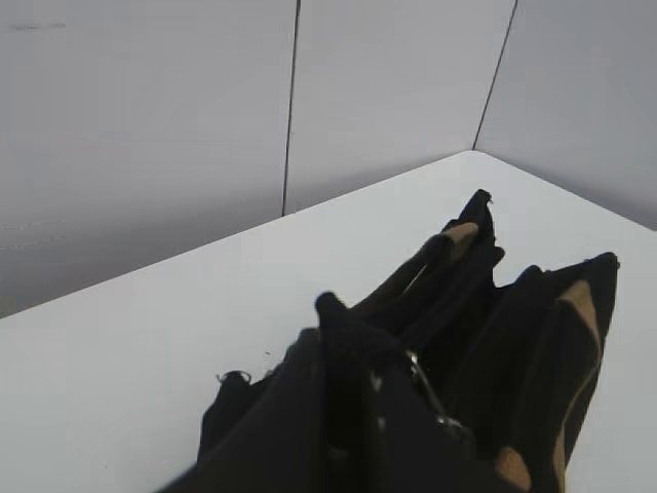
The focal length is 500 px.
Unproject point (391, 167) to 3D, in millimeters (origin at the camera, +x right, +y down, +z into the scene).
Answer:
(93, -91, 741)

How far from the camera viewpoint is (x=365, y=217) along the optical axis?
603mm

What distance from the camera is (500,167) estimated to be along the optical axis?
29.08 inches

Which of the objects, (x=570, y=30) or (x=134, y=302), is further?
(x=570, y=30)

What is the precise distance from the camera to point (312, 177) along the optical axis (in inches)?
25.84

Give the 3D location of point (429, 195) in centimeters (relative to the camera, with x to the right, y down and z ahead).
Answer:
(13.2, -4.4, 65.7)

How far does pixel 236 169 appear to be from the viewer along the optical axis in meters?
0.575

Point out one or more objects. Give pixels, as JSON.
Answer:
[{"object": "bag", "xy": [533, 339]}]

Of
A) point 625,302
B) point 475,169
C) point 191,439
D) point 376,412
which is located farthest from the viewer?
point 475,169

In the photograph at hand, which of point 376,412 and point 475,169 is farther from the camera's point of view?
point 475,169

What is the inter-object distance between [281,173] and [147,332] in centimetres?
26.4

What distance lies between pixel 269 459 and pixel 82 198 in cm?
47.7

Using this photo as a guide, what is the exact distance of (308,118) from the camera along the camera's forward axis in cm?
60.2

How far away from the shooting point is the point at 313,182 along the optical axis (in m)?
0.663

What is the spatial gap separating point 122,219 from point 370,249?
260mm

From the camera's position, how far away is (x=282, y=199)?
0.640 m

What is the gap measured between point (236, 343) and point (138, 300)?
0.350 ft

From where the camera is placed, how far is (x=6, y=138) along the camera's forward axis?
0.420m
